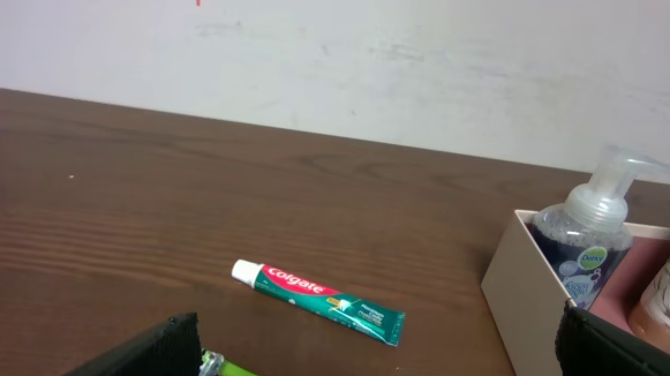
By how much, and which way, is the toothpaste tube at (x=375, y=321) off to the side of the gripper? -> 0.3 cm right or so.
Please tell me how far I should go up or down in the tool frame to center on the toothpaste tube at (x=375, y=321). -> Go 14.4 cm down.
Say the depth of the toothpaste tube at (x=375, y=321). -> 29.3 cm from the camera.
